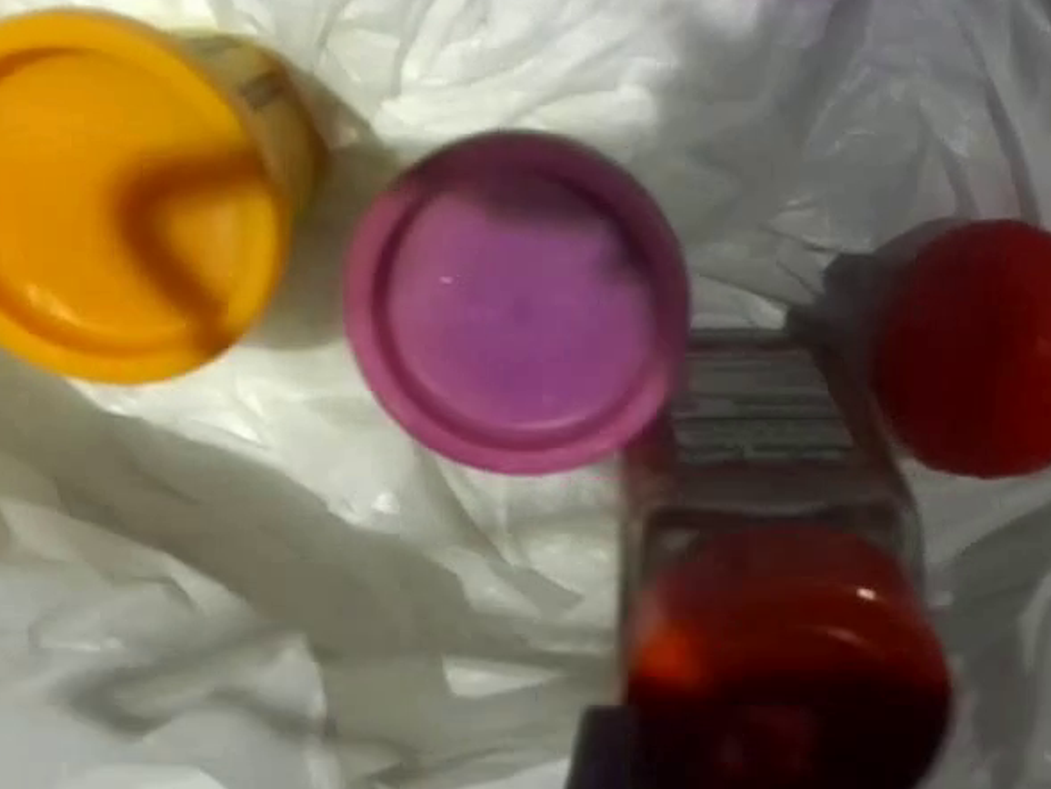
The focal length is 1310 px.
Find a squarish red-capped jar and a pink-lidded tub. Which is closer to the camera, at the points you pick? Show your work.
Squarish red-capped jar: at (786, 638), depth ≈ 15.8 cm
Pink-lidded tub: at (518, 298), depth ≈ 19.2 cm
Depths: 15.8 < 19.2
Answer: squarish red-capped jar
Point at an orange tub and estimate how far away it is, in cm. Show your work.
Position in the image: (99, 186)
Edge pixels: (29, 362), (151, 27)
Apparent size = √((151 − 29)² + (362 − 27)²) = 357 px
True size ≈ 5.1 cm
Distance = focal length × true size / apparent size = 1310 × 5.1 / 357 = 18.7 cm
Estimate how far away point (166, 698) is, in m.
0.199
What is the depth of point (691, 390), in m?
0.211
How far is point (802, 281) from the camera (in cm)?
24.2
